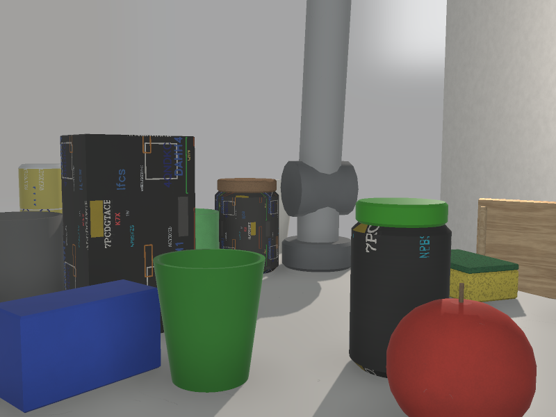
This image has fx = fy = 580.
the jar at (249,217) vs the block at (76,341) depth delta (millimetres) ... 346
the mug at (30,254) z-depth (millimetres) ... 580
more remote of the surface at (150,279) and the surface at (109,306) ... surface at (150,279)
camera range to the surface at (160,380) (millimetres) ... 386
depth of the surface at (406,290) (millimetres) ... 377
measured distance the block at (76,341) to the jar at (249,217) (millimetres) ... 364
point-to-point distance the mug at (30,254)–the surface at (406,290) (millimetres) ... 385
